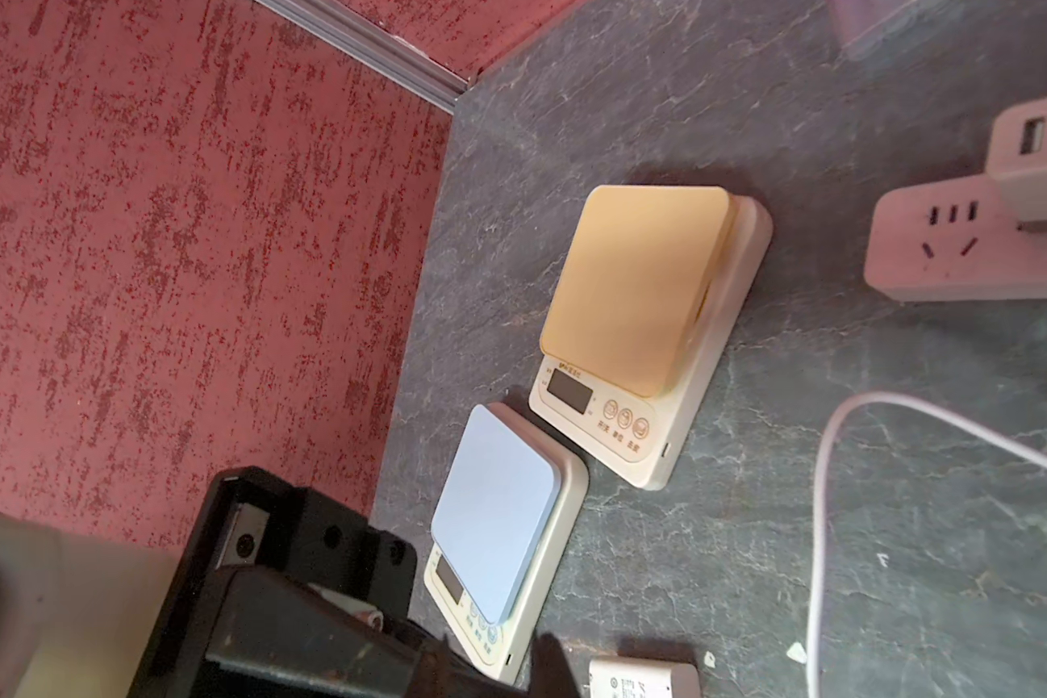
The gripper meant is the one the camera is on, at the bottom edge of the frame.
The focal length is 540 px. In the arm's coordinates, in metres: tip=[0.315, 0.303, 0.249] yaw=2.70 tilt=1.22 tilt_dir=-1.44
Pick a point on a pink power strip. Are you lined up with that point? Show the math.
Pink power strip: at (948, 248)
Where the gripper would land if lowered straight down: (976, 665)
Offset right in the image ≈ 0.047 m (as if seen from straight overhead; perspective puts the point's pixel left of the landing spot)
Offset up in the image ≈ 0.145 m
Image right, in the arm's axes = (cos(yaw), sin(yaw)) = (cos(2.70), sin(2.70)) = (-0.904, 0.427)
Image up, in the arm's axes = (-sin(yaw), cos(yaw)) = (-0.427, -0.904)
Move = offset right × image right + offset up × image up = 0.047 × (-0.904, 0.427) + 0.145 × (-0.427, -0.904) = (-0.104, -0.111) m
Target = tip + move = (0.315, 0.303) + (-0.104, -0.111) = (0.211, 0.192) m
Distance to move = √((-0.104)² + (-0.111)²) = 0.152 m
Lined up (within 0.02 m)? 0.152 ≥ 0.02, so no
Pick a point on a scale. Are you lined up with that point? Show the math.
Scale: at (664, 259)
Where the gripper would land if lowered straight down: (976, 665)
Offset right in the image ≈ -0.077 m
Offset up in the image ≈ 0.208 m
Image right, in the arm's axes = (cos(yaw), sin(yaw)) = (cos(2.70), sin(2.70)) = (-0.904, 0.427)
Image up, in the arm's axes = (-sin(yaw), cos(yaw)) = (-0.427, -0.904)
Move = offset right × image right + offset up × image up = -0.077 × (-0.904, 0.427) + 0.208 × (-0.427, -0.904) = (-0.019, -0.221) m
Target = tip + move = (0.315, 0.303) + (-0.019, -0.221) = (0.296, 0.082) m
Distance to move = √((-0.019)² + (-0.221)²) = 0.222 m
Lined up (within 0.02 m)? 0.222 ≥ 0.02, so no
